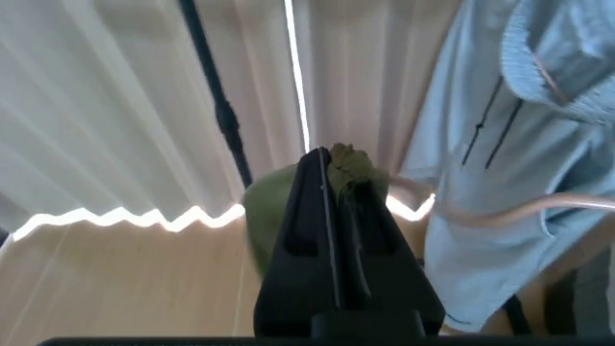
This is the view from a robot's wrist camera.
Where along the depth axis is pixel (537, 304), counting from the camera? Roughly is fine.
0.99 metres
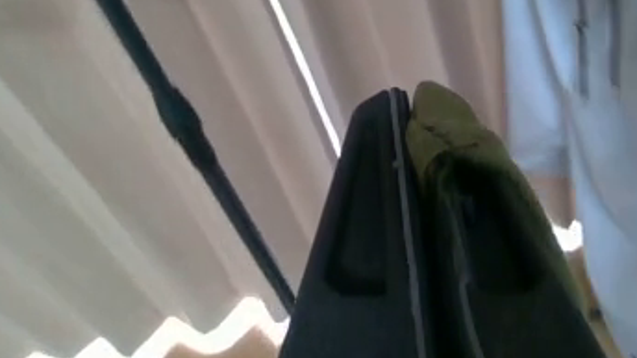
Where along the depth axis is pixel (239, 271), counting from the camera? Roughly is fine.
1.16 metres
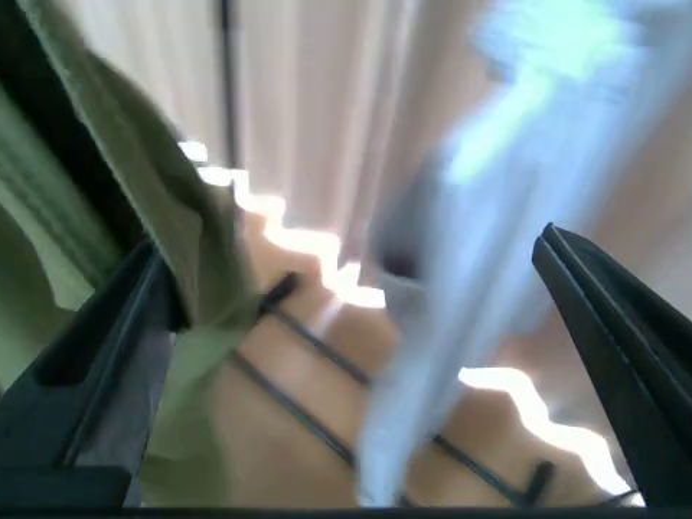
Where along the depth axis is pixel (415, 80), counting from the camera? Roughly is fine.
0.67 metres
